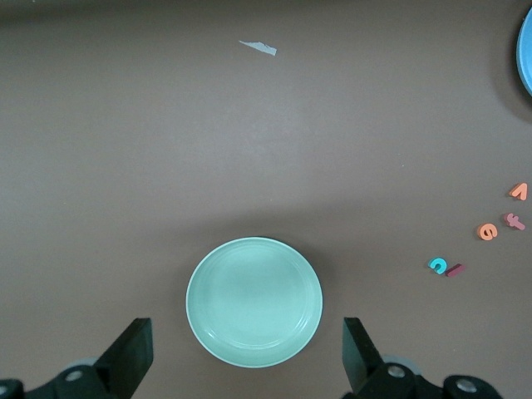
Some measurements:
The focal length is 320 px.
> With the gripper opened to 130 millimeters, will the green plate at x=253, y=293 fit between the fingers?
No
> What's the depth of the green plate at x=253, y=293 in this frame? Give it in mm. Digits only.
485
